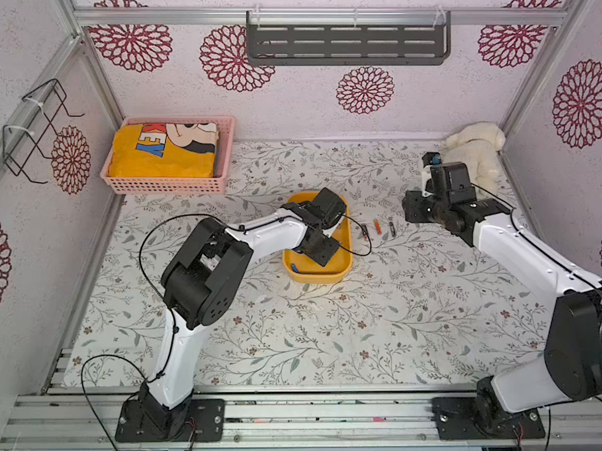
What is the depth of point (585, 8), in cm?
91.8
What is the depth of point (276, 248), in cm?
66.5
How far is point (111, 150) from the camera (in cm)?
111.1
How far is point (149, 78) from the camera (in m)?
1.106
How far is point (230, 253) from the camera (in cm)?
53.7
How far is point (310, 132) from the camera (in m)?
1.263
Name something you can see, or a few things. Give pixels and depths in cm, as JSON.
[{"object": "pink plastic basket", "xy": [147, 154], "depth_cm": 109.7}, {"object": "yellow folded cartoon shirt", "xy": [188, 149], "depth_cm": 112.4}]
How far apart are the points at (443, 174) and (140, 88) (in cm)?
86.7
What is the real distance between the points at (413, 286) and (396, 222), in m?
0.182
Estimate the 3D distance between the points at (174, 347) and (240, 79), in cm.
75.4
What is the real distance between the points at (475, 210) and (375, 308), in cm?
38.0
